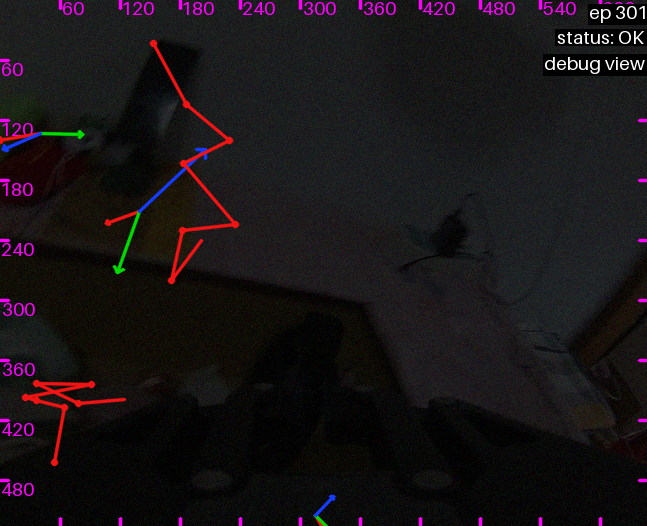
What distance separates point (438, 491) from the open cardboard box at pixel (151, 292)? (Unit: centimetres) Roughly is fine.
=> About 22 cm
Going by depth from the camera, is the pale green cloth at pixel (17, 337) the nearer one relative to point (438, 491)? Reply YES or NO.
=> NO
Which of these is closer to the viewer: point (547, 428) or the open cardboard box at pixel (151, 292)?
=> The open cardboard box at pixel (151, 292)
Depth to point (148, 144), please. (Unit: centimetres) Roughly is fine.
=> About 44 cm
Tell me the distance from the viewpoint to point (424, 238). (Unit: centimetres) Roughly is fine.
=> About 65 cm
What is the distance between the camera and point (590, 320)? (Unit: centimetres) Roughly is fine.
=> About 121 cm
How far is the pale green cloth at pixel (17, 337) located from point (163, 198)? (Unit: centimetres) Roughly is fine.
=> About 30 cm
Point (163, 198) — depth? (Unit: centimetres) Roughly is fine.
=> About 46 cm
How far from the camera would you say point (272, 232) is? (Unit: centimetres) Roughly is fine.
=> About 51 cm
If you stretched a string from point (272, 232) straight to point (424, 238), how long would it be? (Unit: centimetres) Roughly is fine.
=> About 28 cm
